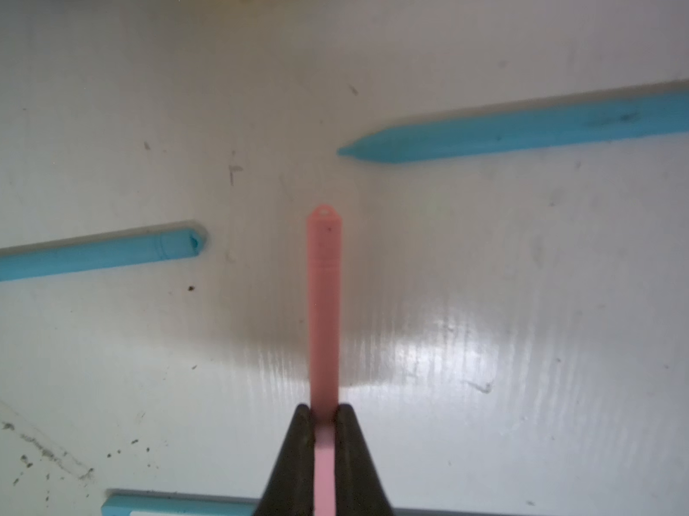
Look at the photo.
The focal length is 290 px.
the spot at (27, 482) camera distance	0.14 m.
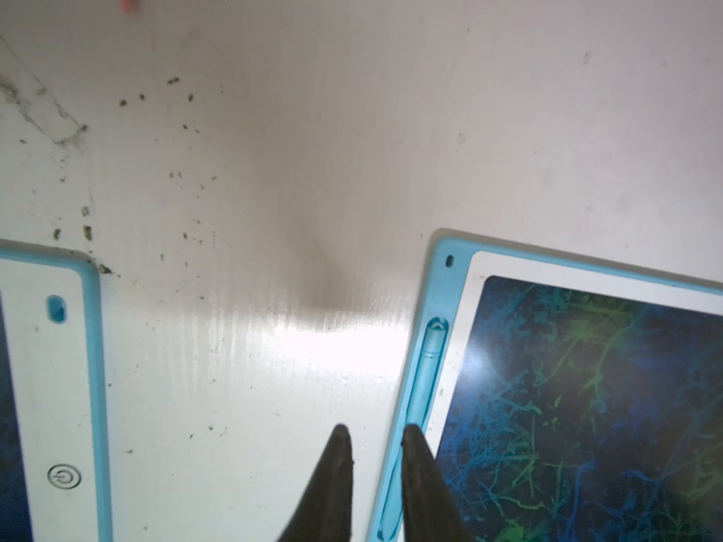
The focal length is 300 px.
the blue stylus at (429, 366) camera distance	0.14 m.
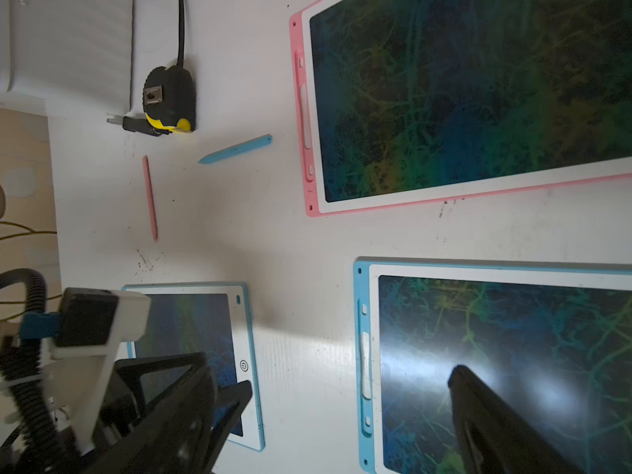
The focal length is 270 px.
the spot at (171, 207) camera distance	0.38 m.
